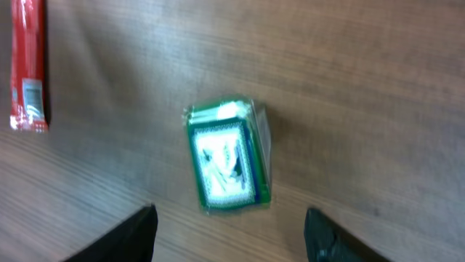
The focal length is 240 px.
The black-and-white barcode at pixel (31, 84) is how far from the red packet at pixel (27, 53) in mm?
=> 26 mm
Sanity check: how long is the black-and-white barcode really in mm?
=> 33 mm
